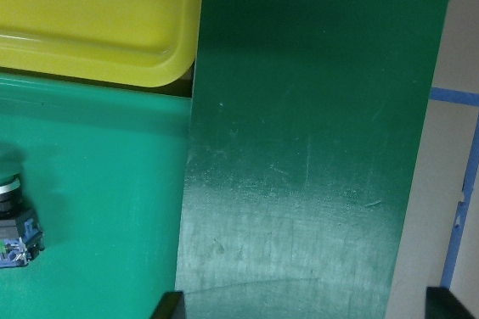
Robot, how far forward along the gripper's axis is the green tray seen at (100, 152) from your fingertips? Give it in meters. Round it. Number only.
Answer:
0.16
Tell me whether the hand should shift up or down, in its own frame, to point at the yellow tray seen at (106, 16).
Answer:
up
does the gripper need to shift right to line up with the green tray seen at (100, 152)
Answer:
Nope
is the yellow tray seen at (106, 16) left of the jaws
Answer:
Yep
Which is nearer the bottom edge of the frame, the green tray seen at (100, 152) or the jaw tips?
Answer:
The jaw tips
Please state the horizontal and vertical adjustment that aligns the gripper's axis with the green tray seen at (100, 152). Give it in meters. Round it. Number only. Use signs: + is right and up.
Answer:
(-0.15, 0.04)
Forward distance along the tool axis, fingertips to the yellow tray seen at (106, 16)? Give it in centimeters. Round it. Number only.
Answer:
16
